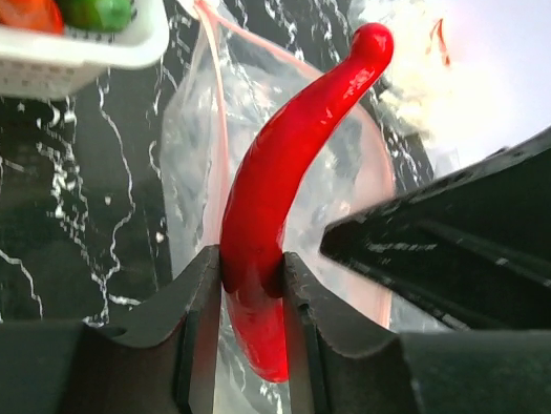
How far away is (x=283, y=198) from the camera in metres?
0.118

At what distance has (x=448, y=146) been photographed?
0.723 m

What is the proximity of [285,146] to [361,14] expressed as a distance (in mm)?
629

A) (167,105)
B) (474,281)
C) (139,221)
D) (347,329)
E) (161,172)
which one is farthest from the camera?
(167,105)

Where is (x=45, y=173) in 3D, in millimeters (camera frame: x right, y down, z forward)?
(-166, -24, 287)

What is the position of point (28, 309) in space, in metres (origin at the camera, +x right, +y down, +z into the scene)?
(-0.156, 0.065, 0.249)

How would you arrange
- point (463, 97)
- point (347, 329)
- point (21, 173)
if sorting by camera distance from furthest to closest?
point (463, 97) > point (21, 173) > point (347, 329)

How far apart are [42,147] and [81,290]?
11.0 cm

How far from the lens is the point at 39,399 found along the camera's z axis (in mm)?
31

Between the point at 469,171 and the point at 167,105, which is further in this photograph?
the point at 167,105

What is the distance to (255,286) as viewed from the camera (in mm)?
135

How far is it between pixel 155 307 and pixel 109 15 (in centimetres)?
23.0

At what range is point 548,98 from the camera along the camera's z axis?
0.618 m

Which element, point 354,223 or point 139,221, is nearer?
point 354,223

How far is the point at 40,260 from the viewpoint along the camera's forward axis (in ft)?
0.866

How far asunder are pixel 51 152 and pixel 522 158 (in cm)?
29.8

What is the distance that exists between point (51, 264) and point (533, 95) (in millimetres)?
685

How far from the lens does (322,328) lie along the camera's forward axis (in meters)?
0.080

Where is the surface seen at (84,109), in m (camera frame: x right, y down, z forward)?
(-0.155, -0.079, 0.325)

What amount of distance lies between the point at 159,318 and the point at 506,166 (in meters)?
0.095

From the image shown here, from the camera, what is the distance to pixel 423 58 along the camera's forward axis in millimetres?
700

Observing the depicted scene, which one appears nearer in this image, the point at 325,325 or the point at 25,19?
the point at 325,325

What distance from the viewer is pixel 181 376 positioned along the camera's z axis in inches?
2.70
